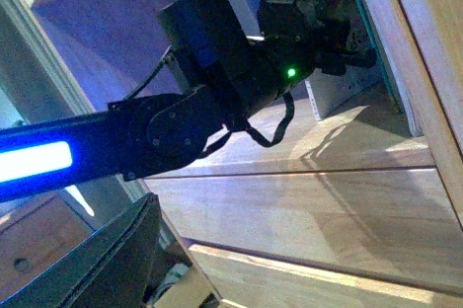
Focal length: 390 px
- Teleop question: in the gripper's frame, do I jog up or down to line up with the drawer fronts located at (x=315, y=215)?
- Shift down.
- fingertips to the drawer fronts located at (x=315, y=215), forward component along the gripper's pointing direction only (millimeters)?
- Something like 249 millimeters.
